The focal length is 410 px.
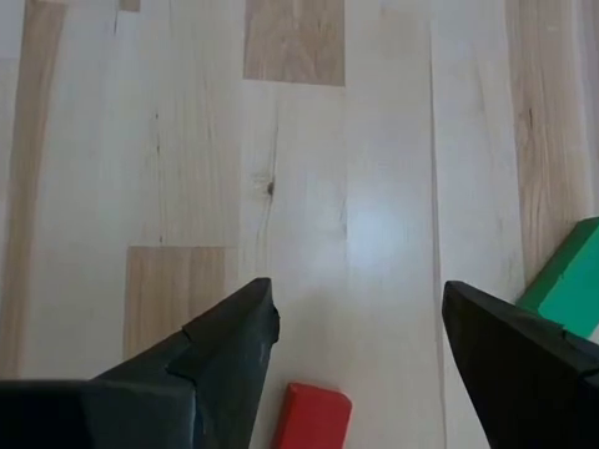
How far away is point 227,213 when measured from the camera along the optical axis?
170mm

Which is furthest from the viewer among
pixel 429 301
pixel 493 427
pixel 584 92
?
pixel 584 92

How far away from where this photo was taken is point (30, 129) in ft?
0.54

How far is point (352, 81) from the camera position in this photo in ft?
0.61

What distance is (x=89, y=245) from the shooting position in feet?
0.53

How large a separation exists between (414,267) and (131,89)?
0.14 metres

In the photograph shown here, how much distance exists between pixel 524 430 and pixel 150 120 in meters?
0.16

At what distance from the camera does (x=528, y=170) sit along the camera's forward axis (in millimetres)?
193

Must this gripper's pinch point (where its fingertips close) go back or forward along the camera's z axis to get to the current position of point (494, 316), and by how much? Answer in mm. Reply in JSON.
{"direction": "back", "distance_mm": 29}

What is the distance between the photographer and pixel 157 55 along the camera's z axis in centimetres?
17.5

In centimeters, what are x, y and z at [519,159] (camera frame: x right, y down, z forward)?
(10.9, -3.2, 19.3)

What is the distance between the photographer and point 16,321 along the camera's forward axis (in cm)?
15.5

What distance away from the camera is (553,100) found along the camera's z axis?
0.657 ft

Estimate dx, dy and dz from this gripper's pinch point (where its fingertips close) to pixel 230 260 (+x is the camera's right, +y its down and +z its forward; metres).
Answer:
(-0.046, -0.004, 0.060)

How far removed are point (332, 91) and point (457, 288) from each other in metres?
0.12

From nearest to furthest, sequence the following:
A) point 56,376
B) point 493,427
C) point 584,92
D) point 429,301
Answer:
point 493,427, point 56,376, point 429,301, point 584,92

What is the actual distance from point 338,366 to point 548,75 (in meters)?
0.18

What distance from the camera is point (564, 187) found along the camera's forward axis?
194 mm

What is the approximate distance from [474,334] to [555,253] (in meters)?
0.13

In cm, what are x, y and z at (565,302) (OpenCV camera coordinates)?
(11.8, 3.5, 17.1)

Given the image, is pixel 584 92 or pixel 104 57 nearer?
pixel 104 57

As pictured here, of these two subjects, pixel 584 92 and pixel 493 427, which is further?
pixel 584 92

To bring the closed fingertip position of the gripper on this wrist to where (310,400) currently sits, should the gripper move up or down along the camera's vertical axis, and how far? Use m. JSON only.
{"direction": "down", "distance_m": 0.048}

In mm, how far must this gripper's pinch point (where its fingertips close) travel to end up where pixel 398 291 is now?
73

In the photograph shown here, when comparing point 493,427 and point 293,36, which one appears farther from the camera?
point 293,36

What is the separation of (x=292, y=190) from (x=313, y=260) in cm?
3.1

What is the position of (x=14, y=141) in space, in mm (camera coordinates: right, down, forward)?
(-110, -32, 162)
